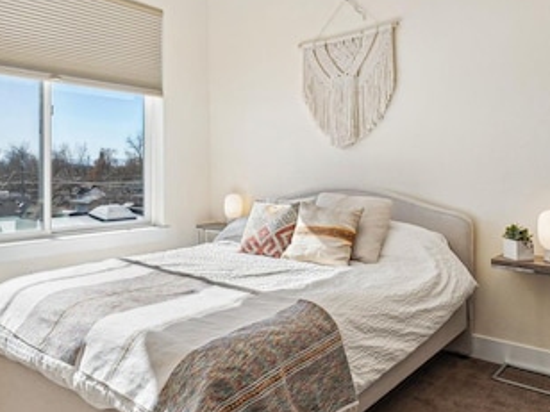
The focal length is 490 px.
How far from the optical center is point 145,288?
2095 mm

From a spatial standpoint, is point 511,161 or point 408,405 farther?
point 511,161

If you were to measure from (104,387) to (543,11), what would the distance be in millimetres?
2840

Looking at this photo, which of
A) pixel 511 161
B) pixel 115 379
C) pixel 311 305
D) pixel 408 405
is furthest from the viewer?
pixel 511 161

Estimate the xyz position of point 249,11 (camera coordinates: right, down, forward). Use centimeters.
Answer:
(-23, -164, 402)

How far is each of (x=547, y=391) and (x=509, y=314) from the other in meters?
0.46

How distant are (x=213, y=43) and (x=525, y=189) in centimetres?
282

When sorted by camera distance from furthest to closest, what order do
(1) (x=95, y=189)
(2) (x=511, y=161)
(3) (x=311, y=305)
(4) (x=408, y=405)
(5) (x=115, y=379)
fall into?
(1) (x=95, y=189) > (2) (x=511, y=161) > (4) (x=408, y=405) > (3) (x=311, y=305) > (5) (x=115, y=379)

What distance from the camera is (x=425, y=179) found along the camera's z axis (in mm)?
3183

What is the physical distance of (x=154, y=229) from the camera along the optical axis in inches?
155

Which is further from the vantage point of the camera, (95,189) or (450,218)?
(95,189)

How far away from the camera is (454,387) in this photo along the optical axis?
2631 millimetres

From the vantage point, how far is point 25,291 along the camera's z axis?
6.61 feet

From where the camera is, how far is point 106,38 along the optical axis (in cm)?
357

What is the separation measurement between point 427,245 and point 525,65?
45.2 inches

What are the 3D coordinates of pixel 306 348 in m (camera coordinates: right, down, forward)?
(0.10, 0.48, 1.67)

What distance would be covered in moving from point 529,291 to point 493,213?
47cm

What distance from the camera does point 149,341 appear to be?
150 cm

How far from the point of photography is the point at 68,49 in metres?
3.34

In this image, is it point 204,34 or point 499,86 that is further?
point 204,34

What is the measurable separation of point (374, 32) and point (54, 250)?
2.66 meters

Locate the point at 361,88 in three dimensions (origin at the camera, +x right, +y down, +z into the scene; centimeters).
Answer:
(59, -82, 337)

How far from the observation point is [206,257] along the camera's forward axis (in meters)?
2.89
